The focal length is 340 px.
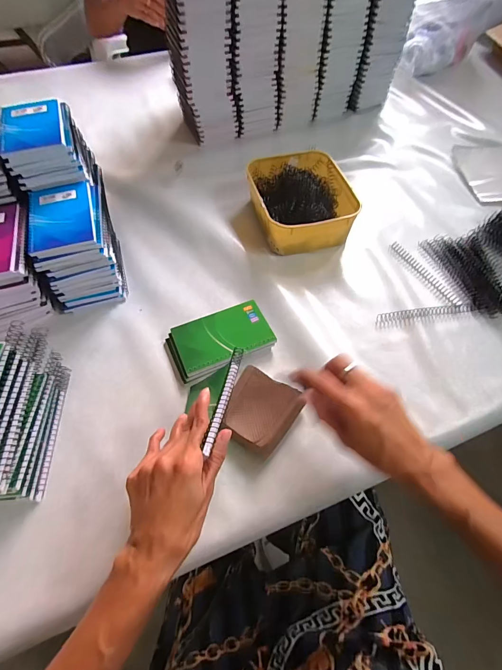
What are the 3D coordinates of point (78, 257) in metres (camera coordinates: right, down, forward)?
(-0.234, -0.105, 0.464)

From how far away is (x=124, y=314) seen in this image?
0.53m

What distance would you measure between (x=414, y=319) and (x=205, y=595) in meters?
0.52

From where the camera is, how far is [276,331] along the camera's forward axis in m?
0.50

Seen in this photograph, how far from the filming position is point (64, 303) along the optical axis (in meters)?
0.51

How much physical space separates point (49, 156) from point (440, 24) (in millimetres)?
1065

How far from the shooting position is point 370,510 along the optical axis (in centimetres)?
49.1

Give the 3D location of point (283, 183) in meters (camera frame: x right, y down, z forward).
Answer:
(0.055, -0.260, 0.587)

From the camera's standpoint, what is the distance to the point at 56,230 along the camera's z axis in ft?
1.51

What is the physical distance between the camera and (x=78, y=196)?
1.619 feet

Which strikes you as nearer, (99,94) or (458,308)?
(458,308)

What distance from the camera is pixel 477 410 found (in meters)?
0.44

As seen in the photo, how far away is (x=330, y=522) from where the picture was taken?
0.48 meters

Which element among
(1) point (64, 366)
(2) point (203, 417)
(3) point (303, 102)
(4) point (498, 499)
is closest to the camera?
(2) point (203, 417)

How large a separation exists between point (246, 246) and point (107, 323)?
255mm

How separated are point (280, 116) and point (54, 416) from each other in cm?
78.3

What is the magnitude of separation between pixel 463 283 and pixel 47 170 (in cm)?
65.6

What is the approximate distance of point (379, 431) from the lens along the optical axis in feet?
0.97

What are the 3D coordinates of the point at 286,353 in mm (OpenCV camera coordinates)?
(51, 26, 484)

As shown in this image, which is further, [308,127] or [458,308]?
[308,127]

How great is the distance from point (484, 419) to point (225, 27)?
776 millimetres

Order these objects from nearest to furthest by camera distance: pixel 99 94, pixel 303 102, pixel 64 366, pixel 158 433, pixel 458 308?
pixel 158 433 → pixel 64 366 → pixel 458 308 → pixel 303 102 → pixel 99 94
